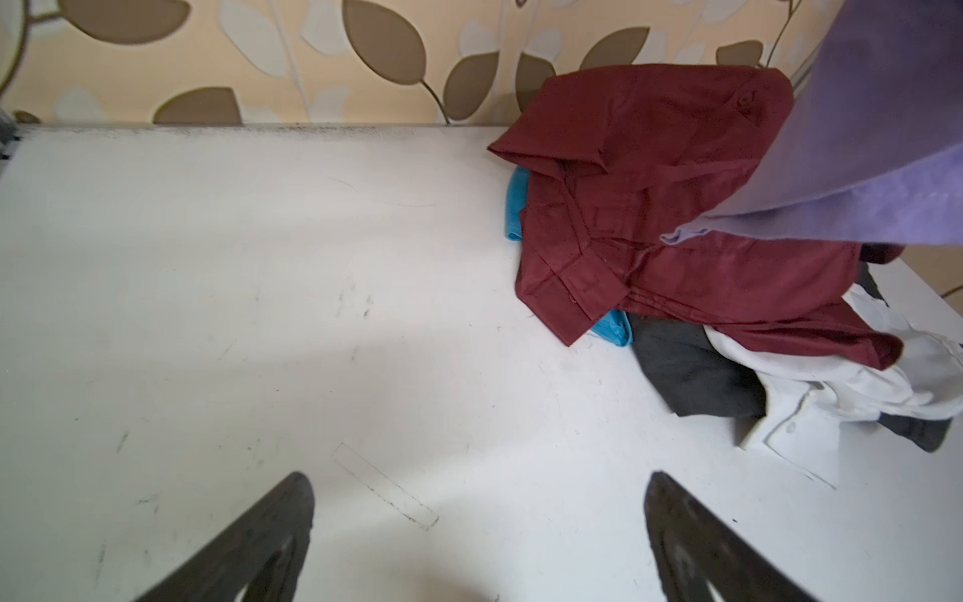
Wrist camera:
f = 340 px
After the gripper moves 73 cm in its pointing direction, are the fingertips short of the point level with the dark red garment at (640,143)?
No.
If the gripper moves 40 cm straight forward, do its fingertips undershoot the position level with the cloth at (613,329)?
No.
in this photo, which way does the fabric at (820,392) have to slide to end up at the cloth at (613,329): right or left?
Left.
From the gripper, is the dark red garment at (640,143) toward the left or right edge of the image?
Right.
